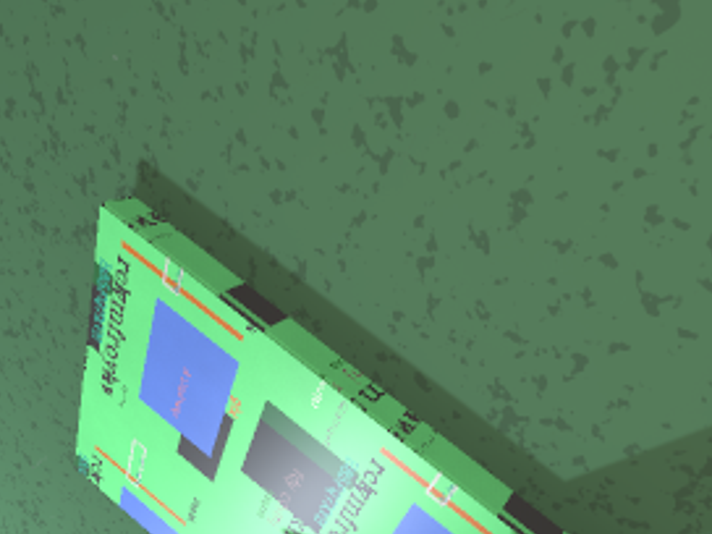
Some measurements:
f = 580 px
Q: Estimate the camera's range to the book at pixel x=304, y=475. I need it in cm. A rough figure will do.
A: Close to 19 cm.
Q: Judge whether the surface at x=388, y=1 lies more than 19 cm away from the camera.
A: no
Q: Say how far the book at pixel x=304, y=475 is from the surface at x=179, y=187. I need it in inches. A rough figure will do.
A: The distance is about 4 in.
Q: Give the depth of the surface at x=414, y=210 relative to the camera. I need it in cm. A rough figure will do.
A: The camera is 15 cm from the surface at x=414, y=210.
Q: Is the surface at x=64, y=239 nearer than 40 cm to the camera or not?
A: yes
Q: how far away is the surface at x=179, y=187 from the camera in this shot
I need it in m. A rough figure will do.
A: I'd say 0.20 m.
